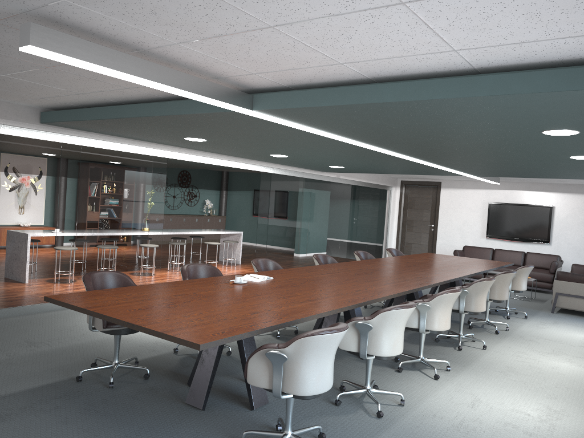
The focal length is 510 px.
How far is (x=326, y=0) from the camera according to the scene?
1.97 meters

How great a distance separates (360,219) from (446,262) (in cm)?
449

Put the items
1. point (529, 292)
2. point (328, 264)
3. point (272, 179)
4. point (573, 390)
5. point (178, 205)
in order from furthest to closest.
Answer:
point (178, 205) → point (529, 292) → point (272, 179) → point (328, 264) → point (573, 390)

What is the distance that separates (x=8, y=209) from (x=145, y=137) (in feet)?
5.38

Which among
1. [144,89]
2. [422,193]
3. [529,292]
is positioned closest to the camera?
[144,89]

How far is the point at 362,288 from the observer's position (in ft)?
14.2

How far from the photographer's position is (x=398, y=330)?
3454 millimetres

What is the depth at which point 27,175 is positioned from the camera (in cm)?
533

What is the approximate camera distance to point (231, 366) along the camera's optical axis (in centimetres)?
421

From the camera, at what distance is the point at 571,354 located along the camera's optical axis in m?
5.37

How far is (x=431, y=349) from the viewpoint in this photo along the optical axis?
5179 mm

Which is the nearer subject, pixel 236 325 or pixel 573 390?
pixel 236 325

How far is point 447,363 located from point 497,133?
6.69 ft

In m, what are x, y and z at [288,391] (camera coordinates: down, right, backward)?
(0.90, -0.02, -2.64)

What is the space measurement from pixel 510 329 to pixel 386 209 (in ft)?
21.3

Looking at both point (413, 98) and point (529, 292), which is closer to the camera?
point (413, 98)

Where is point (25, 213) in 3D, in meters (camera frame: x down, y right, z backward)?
(-0.06, -2.81, -5.33)

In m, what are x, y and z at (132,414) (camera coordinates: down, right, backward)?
(1.23, -1.00, -3.17)

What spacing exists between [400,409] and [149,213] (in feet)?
14.1

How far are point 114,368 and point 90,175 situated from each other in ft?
9.64

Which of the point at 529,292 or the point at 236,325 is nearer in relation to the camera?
the point at 236,325

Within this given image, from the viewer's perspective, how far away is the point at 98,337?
477cm

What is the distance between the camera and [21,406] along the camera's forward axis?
3.18 metres
